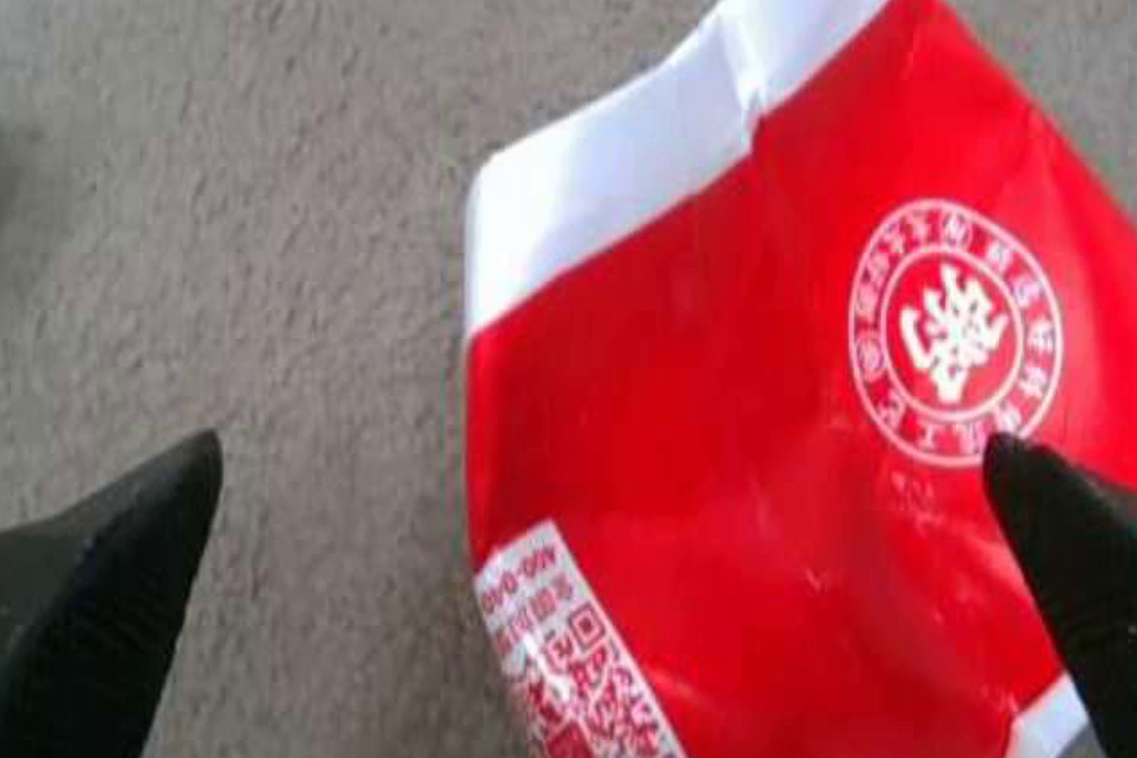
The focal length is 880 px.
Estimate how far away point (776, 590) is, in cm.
14.4
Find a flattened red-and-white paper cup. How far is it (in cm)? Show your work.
Position in the image: (813, 459)
Endpoints: (532, 738), (1115, 199)
Apparent size = √((1115 - 532)² + (738 - 199)²) = 794 px
Real size ≈ 13.3 cm
Distance = focal length · real size / apparent size = 880 · 13.3 / 794 = 14.7 cm
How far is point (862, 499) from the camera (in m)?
0.151
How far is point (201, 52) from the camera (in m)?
0.235
